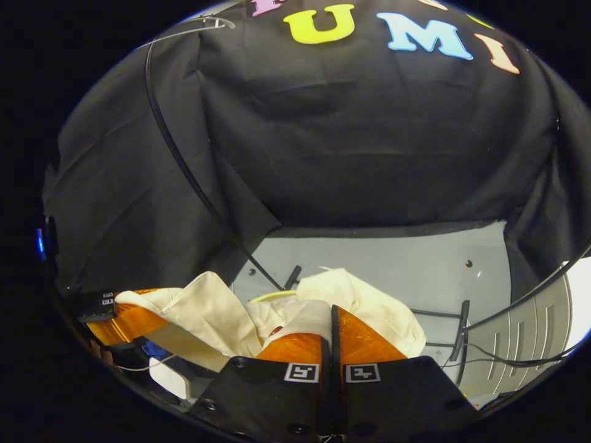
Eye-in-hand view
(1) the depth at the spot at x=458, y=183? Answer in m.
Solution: Around 0.693 metres
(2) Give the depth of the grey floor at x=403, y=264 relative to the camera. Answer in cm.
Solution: Around 82.4 centimetres
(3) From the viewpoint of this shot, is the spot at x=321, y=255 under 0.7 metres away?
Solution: No
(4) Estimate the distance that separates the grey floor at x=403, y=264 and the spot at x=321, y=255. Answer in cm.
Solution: Around 42.0 centimetres
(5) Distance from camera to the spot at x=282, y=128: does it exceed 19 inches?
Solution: Yes
